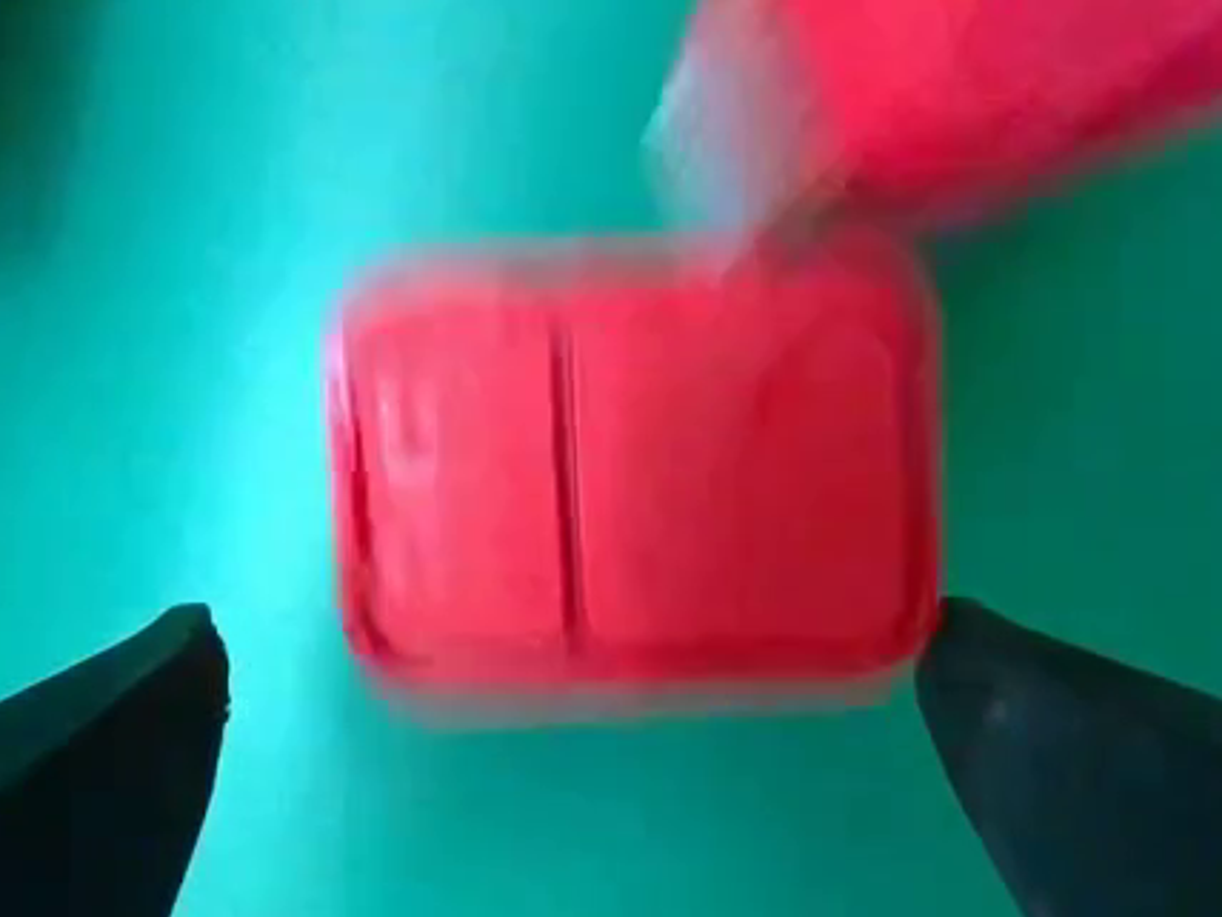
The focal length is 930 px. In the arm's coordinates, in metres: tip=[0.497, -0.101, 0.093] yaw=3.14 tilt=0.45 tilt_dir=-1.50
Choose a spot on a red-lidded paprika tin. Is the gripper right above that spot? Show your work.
Red-lidded paprika tin: at (635, 461)
Where the gripper would land: (573, 652)
Offset right in the image ≈ 0.006 m
Offset up in the image ≈ 0.021 m
Image right, in the arm's axes = (cos(yaw), sin(yaw)) = (cos(3.14), sin(3.14)) = (-1.000, 0.002)
Image up, in the arm's axes = (-sin(yaw), cos(yaw)) = (-0.002, -1.000)
Move = offset right × image right + offset up × image up = 0.006 × (-1.000, 0.002) + 0.021 × (-0.002, -1.000) = (-0.006, -0.021) m
New position = tip + move = (0.497, -0.101) + (-0.006, -0.021) = (0.491, -0.122) m
Distance to move = √((-0.006)² + (-0.021)²) = 0.022 m
Lined up (within 0.02 m)? 0.022 ≥ 0.02, so no
